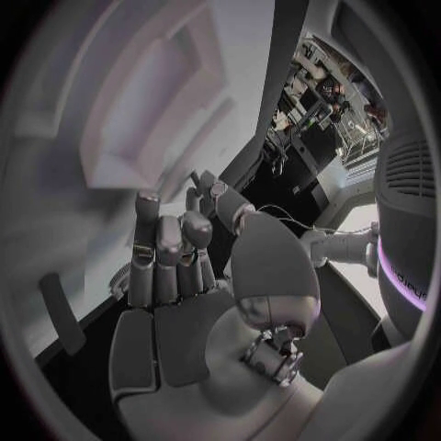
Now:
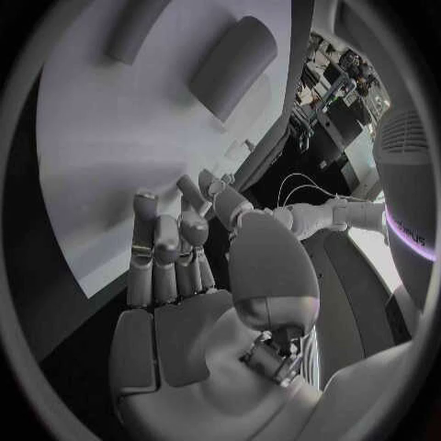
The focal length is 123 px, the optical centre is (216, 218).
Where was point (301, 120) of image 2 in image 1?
[275, 145]
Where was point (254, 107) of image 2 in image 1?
[195, 110]
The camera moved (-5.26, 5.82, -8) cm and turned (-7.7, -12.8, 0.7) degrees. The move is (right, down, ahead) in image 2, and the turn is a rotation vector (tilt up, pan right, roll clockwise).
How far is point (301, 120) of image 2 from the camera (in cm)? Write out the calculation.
In image 1: (275, 145)
Lens distortion: too large to triangulate
Depth by eye ≈ 71.5 cm
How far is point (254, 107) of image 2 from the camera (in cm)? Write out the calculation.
In image 1: (195, 110)
Lens distortion: too large to triangulate
Depth by eye ≈ 14.2 cm
